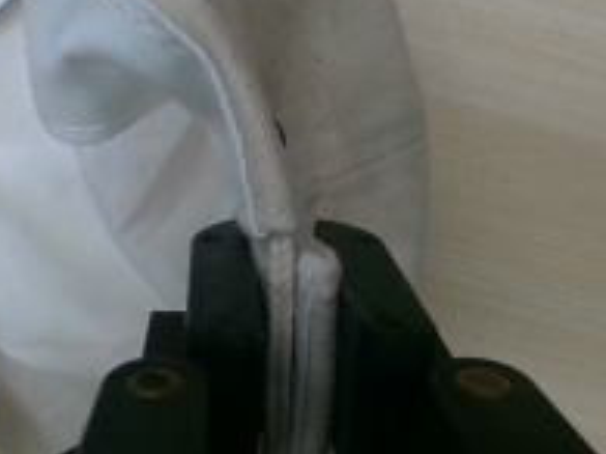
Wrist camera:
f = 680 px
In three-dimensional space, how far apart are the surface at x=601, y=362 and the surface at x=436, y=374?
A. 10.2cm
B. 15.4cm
B. 15.4cm
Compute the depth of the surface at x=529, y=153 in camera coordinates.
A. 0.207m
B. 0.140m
A. 0.207m
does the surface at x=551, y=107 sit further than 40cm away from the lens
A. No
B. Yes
A. No
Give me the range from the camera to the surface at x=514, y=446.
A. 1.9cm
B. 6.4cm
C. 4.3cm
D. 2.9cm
B. 6.4cm
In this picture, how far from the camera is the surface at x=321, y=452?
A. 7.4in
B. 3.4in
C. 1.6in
B. 3.4in
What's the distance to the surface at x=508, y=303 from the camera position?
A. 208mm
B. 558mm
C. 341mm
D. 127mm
A. 208mm
